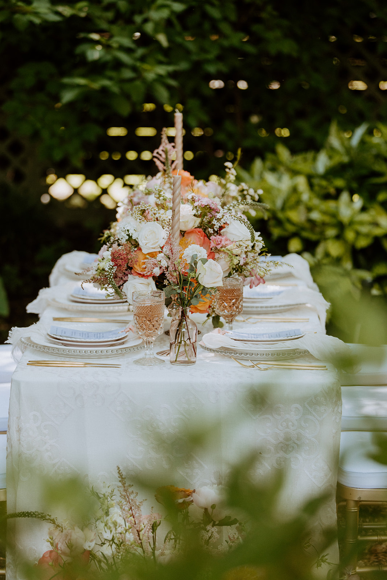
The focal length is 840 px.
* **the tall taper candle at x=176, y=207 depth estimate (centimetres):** 217.1
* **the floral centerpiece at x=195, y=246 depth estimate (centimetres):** 217.4
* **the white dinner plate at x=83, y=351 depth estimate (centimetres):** 217.6
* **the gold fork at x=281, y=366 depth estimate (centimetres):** 207.4
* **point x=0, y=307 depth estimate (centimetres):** 109.6
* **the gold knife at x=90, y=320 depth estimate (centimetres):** 253.6
